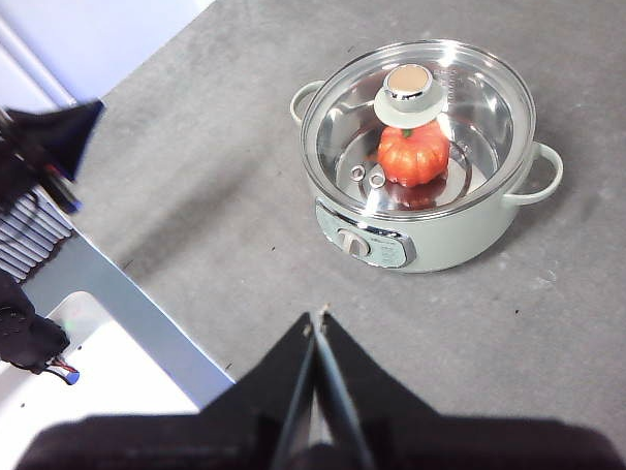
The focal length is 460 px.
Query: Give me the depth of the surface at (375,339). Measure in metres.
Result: 0.521
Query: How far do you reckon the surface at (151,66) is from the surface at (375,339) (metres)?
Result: 0.651
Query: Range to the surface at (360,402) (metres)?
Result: 0.083
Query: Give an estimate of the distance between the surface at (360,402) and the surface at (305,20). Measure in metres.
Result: 0.845
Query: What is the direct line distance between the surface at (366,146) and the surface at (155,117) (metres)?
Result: 0.389
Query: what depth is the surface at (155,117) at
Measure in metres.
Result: 0.784
